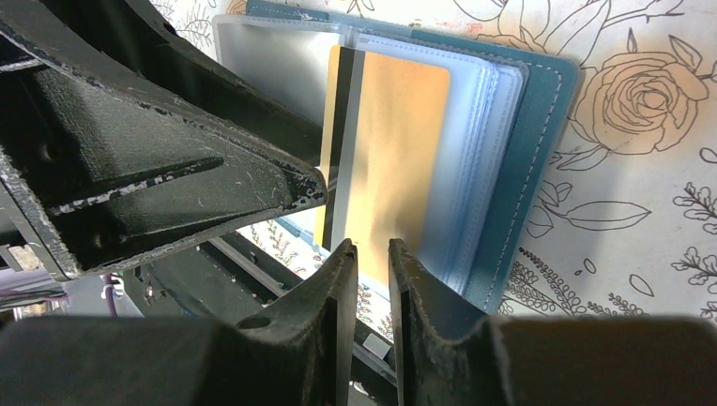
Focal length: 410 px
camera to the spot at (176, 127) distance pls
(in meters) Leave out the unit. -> 0.125
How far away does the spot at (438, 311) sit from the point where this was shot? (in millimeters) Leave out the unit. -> 82
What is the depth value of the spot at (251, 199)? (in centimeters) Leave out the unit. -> 13.8
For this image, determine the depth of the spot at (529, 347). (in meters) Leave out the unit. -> 0.032
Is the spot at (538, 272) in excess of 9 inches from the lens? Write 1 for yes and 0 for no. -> 0
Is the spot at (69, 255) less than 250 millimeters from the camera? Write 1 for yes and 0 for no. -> 1
